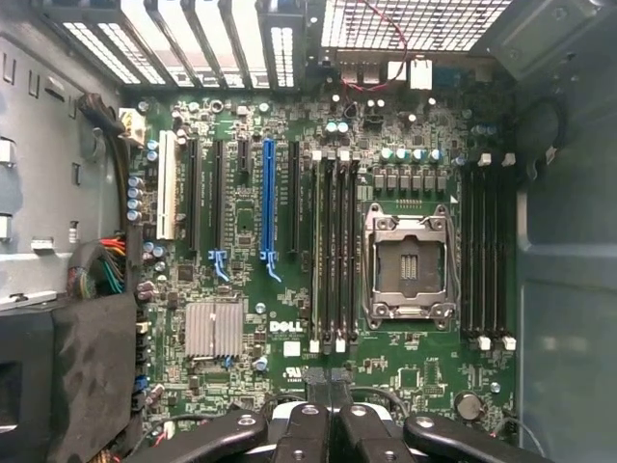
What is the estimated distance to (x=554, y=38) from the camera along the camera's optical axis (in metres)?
0.227

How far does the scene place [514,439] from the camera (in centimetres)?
31.0

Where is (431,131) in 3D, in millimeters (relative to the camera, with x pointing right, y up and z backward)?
(105, 89, -322)

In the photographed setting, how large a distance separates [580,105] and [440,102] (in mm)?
104

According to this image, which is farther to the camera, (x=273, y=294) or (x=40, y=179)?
(x=273, y=294)

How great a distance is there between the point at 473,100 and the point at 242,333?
277 mm

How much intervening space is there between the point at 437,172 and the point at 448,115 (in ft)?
0.166

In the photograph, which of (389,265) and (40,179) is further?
(389,265)

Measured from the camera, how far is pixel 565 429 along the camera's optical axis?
0.259 meters

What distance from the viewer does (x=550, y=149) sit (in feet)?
0.916

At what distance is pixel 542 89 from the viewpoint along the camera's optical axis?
0.281 meters

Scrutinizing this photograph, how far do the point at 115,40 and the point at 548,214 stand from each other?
32.8cm

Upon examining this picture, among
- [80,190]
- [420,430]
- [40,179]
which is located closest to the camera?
[420,430]

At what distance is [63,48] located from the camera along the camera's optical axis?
23.8 cm

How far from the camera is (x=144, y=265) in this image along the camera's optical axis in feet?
1.022

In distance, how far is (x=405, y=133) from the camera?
32.1 centimetres

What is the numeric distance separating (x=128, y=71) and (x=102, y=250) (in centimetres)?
13.6

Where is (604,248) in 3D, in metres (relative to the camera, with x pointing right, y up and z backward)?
(0.182, -0.008, -0.230)

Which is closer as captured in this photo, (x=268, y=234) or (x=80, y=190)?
(x=80, y=190)

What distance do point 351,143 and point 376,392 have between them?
8.09 inches

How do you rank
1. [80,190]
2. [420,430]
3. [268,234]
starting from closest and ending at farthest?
[420,430] → [80,190] → [268,234]

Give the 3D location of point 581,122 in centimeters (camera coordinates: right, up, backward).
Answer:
(18.3, 7.6, -25.0)

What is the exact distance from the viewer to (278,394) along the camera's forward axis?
311 millimetres
